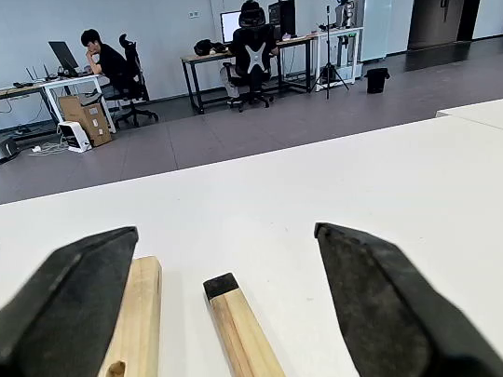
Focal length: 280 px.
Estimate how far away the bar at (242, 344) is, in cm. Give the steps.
True size ≈ 2.7 cm
Endpoints: (225, 354), (263, 334)
Size in pixels = √((263 - 225)² + (354 - 334)²) = 43 px
Depth = focal length × true size / size in pixels = 280 × 2.7 / 43 = 17.6 cm
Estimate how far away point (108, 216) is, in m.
0.35
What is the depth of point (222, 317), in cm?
19.1
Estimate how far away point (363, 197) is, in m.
0.31
